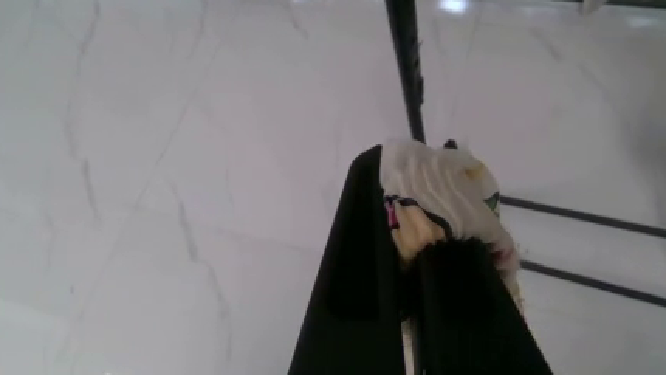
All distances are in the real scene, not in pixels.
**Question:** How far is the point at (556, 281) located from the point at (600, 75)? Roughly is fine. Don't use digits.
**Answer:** Fifty-nine centimetres

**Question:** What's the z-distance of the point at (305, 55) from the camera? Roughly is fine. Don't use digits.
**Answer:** One hundred fifty-six centimetres

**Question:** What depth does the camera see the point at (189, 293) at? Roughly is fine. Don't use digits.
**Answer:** One hundred twenty-nine centimetres

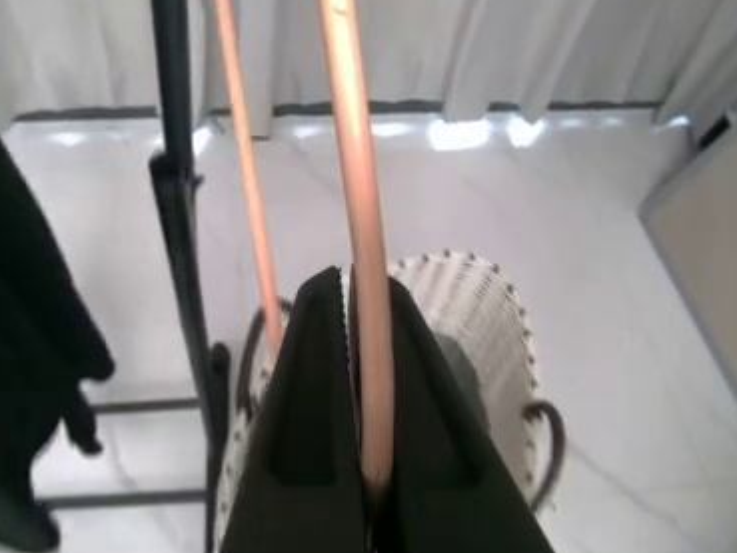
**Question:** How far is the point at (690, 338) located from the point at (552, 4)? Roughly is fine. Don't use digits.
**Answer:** Seventy-five centimetres

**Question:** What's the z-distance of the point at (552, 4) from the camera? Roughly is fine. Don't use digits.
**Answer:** One hundred forty-one centimetres

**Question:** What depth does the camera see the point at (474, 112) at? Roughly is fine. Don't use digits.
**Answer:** One hundred fifty-nine centimetres

